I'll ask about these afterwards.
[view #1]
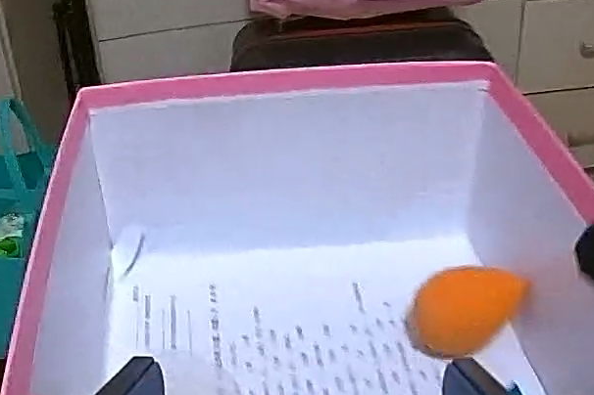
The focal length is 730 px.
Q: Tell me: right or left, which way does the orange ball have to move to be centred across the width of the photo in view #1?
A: Left.
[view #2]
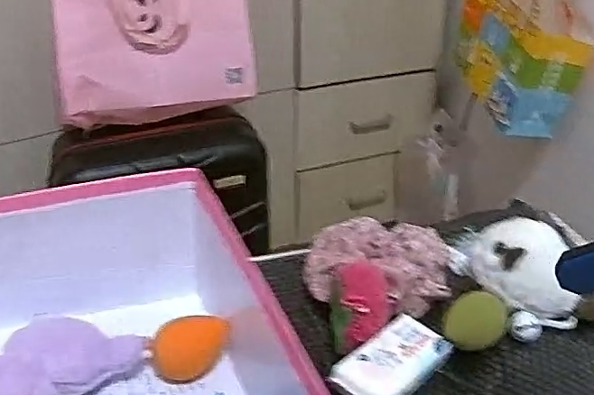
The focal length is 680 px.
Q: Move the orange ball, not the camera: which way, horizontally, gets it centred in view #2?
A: Right.
